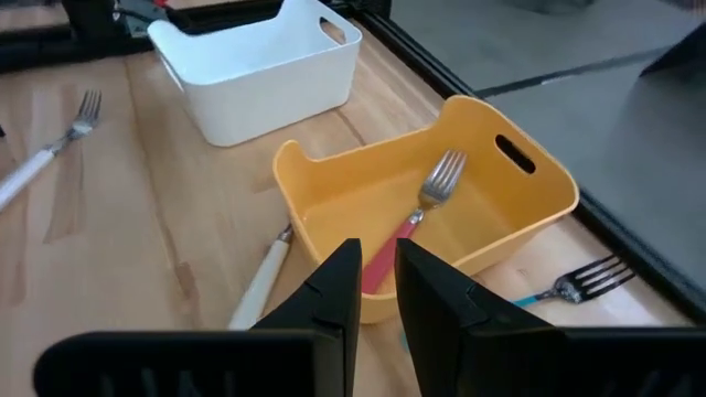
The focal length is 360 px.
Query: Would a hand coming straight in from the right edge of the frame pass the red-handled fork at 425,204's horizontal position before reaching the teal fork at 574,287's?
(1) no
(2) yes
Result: (1) no
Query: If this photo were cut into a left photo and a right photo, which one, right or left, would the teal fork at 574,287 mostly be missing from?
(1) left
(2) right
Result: (1) left
